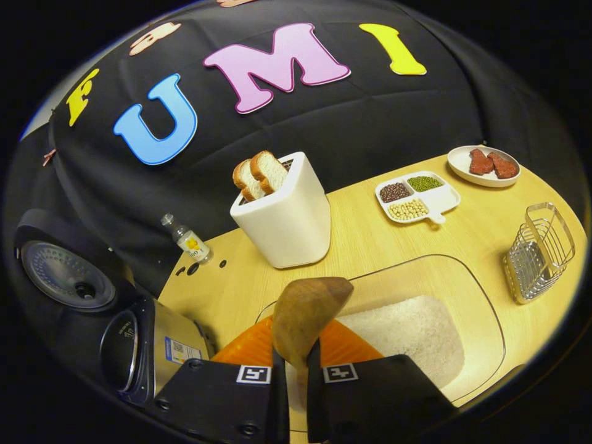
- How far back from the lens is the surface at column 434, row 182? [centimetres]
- 36.2 cm.
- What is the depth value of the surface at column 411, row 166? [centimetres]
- 47.7 cm.
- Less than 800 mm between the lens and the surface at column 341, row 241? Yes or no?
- Yes.
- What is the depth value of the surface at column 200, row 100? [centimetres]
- 42.6 cm.
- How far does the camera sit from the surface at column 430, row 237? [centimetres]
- 27.7 cm.
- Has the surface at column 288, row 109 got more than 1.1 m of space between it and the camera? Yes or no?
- No.
